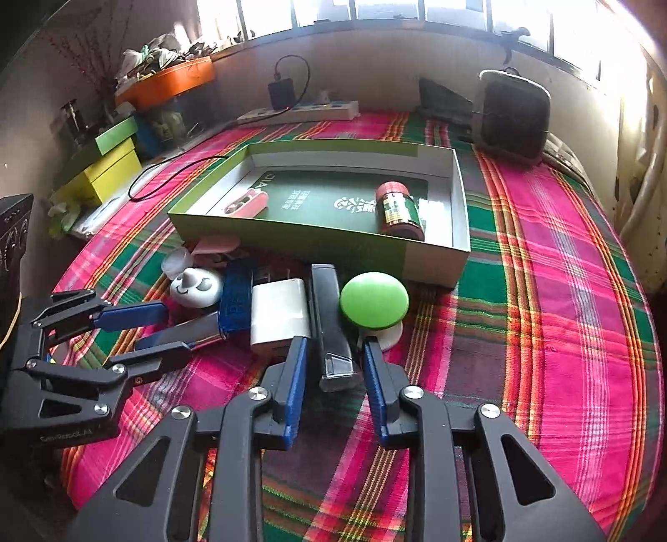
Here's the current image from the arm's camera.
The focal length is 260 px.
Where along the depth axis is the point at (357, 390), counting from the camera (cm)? 12.3 centimetres
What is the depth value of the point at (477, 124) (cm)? 27.0 centimetres
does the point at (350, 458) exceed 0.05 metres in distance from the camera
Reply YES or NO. YES
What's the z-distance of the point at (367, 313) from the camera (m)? 0.118 metres
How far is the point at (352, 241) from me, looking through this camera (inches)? 6.0 inches
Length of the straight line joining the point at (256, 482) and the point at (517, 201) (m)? 0.305 metres
